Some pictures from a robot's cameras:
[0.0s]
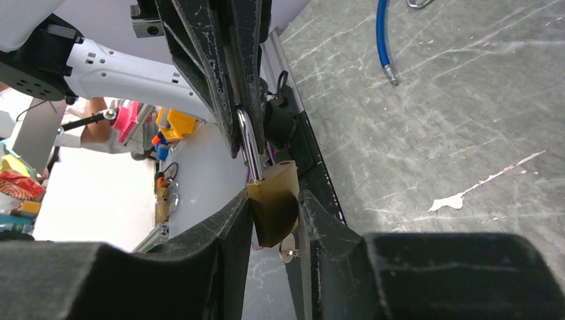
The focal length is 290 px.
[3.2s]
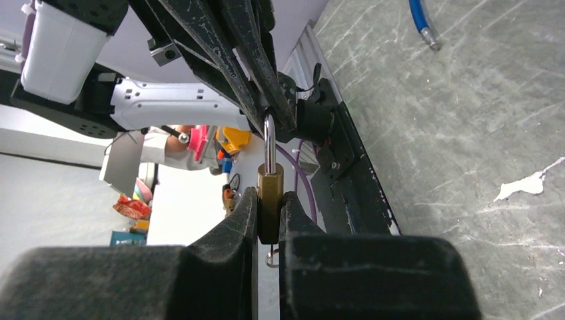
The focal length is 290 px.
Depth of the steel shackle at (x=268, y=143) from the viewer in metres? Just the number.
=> 0.131
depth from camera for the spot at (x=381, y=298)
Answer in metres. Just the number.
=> 0.030
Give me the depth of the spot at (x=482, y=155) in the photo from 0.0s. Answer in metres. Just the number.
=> 0.294
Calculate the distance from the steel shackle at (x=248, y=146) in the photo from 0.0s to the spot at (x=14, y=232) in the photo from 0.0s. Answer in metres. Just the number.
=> 2.695
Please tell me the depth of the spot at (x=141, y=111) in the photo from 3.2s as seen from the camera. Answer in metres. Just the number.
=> 0.402
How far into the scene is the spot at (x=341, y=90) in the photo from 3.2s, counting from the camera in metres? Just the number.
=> 0.481
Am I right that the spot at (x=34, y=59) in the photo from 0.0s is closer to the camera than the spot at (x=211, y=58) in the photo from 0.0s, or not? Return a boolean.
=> false
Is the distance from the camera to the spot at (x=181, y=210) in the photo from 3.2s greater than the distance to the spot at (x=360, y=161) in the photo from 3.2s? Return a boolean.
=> true
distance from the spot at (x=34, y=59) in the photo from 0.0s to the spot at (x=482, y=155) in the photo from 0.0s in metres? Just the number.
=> 0.516
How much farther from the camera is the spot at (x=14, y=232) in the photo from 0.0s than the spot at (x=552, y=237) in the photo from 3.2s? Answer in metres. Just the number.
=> 1.786
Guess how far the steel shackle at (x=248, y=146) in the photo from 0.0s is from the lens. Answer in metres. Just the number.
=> 0.134
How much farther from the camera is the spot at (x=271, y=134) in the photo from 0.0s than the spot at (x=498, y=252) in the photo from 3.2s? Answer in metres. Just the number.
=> 0.250
